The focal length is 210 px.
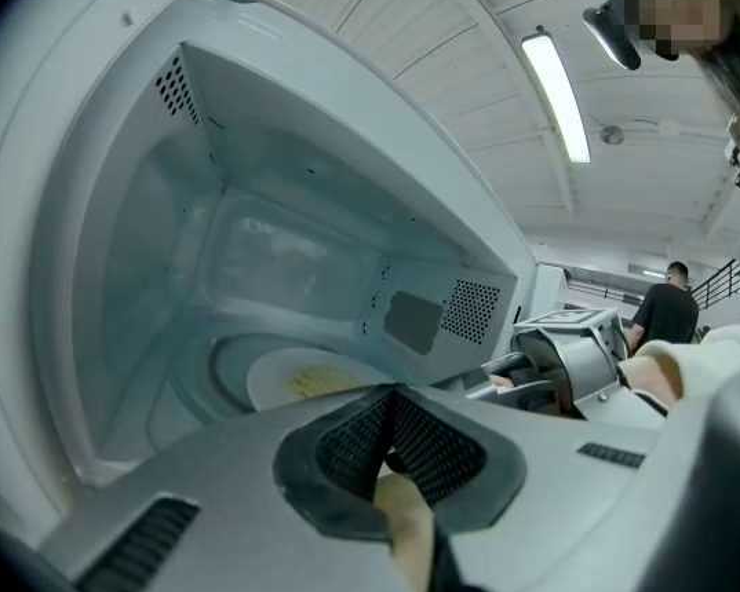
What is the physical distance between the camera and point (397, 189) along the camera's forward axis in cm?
10.5

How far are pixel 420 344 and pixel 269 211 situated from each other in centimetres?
29.4

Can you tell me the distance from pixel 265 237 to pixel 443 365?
31.0 cm

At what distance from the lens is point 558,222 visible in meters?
2.464

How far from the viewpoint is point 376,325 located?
364 mm

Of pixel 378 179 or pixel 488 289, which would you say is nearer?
pixel 378 179

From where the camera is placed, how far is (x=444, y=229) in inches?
5.37

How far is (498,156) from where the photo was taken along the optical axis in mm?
2051

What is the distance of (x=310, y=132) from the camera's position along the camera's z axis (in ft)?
0.258

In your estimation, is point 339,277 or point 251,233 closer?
point 251,233

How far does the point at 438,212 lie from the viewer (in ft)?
0.381

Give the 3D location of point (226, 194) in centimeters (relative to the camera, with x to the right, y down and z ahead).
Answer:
(-20.2, -13.7, 24.6)

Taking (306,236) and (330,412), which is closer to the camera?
(330,412)

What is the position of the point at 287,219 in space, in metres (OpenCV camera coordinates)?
(-0.130, -0.117, 0.305)

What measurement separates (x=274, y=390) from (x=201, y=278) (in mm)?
227

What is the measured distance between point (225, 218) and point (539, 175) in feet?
10.772

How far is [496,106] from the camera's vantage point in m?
1.393
